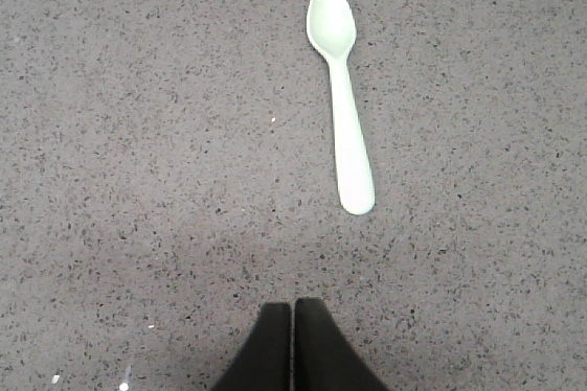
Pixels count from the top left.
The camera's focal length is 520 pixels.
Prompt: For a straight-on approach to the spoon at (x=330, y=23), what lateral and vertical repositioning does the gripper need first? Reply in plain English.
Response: Go 3.0cm right and 5.7cm up.

